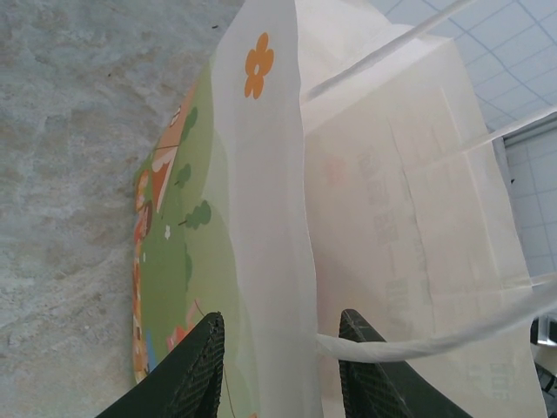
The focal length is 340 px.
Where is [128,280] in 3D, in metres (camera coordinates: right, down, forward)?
(-0.137, 0.064, 0.311)

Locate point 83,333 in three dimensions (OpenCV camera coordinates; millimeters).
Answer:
(-163, 103, 285)

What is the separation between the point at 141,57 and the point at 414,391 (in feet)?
1.357

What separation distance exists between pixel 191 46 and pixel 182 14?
0.146ft

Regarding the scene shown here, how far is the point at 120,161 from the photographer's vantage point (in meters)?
0.335

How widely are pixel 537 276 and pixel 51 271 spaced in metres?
0.908

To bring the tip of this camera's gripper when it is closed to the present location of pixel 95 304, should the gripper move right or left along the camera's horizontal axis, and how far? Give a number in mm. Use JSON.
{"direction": "left", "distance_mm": 160}

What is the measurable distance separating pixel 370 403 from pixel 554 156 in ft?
3.129

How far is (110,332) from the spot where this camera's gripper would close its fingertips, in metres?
0.258

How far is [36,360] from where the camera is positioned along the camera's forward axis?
0.264m

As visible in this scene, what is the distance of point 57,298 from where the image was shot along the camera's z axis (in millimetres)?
281

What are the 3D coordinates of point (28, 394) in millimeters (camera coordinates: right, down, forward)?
(-189, 140, 257)

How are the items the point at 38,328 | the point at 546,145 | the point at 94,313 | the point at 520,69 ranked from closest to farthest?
the point at 38,328 → the point at 94,313 → the point at 520,69 → the point at 546,145

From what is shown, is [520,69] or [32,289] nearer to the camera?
[32,289]

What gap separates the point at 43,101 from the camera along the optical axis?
0.312 metres

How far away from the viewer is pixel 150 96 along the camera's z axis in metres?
0.369

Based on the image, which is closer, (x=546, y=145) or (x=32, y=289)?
(x=32, y=289)

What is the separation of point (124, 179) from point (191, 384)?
307mm

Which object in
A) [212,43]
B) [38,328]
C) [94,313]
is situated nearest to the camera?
[38,328]

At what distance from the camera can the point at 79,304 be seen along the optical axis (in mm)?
288

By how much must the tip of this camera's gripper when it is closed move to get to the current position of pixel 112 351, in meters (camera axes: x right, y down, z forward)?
(-0.144, 0.089, 0.197)

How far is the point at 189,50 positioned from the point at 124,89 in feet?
0.333

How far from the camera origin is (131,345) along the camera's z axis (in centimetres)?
30.0

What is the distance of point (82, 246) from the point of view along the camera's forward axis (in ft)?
0.983

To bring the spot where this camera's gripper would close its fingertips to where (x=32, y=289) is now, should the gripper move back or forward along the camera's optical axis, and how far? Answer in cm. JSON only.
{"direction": "forward", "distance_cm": 17.8}

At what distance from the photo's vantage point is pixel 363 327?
0.261 feet
